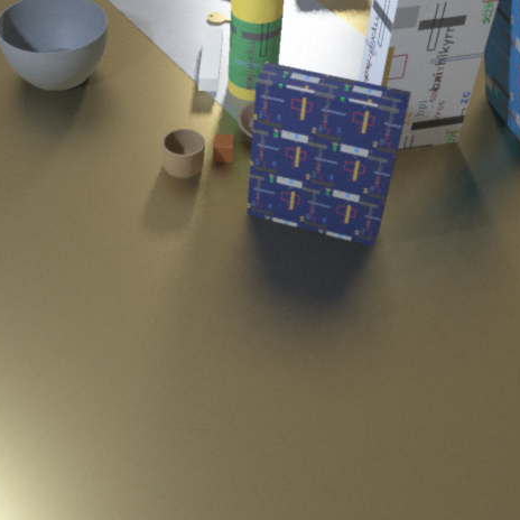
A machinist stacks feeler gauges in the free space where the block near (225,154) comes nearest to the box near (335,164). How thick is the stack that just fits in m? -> 0.055
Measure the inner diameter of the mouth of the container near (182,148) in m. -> 0.040
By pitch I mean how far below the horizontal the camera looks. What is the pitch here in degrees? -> 47
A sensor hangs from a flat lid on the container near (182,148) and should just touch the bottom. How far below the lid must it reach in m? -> 0.024
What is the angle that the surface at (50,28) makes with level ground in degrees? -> 65
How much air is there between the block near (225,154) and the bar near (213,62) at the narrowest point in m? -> 0.102
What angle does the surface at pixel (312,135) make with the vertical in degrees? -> 0
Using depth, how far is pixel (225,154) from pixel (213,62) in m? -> 0.158
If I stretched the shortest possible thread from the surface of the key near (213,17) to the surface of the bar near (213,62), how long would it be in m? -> 0.038
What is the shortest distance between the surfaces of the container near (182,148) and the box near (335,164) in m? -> 0.065
